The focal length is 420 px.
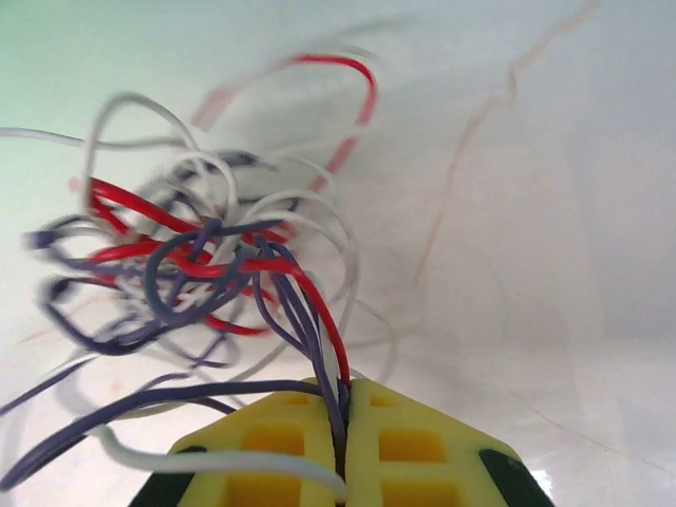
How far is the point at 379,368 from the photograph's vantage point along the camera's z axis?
0.151 m

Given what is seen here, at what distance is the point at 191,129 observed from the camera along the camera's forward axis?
0.164m

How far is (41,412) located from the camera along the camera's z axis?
166 mm

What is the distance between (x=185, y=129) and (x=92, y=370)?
103 millimetres

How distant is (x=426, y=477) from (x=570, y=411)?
11.0cm

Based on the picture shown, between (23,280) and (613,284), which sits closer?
(613,284)

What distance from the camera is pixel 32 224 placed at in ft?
0.559

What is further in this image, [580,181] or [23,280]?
[23,280]

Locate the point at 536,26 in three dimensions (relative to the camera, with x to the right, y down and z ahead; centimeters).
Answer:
(7.3, -8.3, 15.0)

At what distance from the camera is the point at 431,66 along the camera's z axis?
6.07 inches

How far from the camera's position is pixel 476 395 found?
0.146 metres

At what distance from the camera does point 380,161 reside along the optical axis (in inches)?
6.09

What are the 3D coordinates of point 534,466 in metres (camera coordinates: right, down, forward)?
(0.069, 0.074, 0.143)

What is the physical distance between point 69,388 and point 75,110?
4.48 inches

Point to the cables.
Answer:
[201,264]

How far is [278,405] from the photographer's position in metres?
0.078

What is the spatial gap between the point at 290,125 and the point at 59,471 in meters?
0.165

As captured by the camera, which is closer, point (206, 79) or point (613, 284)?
point (613, 284)
